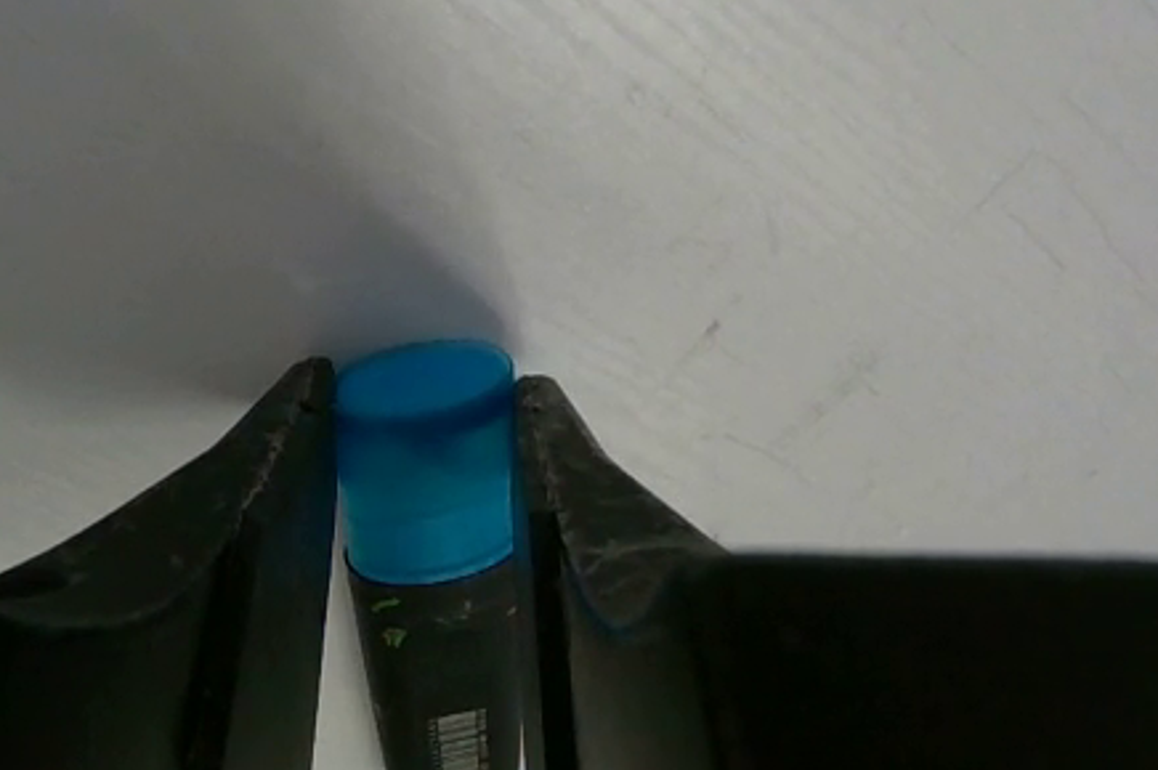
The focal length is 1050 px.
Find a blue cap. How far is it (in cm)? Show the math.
Position in the image: (423, 407)
Edges: (424, 343), (424, 582)
Span in pixels = 582 - 343 = 239 px
Physical span ≈ 3.5 cm
Depth = focal length · physical span / span in pixels = 1050 · 3.5 / 239 = 15.4 cm
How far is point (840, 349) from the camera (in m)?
0.172
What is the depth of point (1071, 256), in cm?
17.4
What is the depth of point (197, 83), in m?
0.124
